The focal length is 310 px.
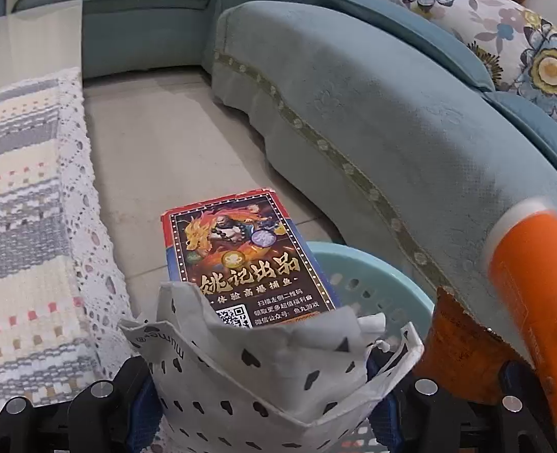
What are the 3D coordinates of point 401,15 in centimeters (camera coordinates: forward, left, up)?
(79.0, -40.3, 68.7)

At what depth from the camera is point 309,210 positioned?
0.82 metres

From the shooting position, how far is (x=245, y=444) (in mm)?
74

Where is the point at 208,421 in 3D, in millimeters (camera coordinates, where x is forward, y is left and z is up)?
(74, 19, -55)

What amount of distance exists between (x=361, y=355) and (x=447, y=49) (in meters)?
0.95

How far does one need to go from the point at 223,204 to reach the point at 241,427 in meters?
0.10

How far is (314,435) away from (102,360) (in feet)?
0.34

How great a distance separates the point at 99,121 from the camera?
2.760 feet

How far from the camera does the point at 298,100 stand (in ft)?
2.30

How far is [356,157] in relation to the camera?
622 millimetres

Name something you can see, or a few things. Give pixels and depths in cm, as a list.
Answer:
- white spotted paper bag [266, 380]: 7.0 cm
- teal sofa [368, 115]: 56.7 cm
- light blue basket [388, 278]: 30.2 cm

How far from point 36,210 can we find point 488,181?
552 millimetres

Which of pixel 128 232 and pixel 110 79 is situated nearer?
pixel 128 232

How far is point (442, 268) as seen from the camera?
0.51 metres

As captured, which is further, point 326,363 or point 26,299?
point 26,299

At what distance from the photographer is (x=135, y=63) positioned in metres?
0.99

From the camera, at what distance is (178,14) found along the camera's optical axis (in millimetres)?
908

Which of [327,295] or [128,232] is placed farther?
[128,232]
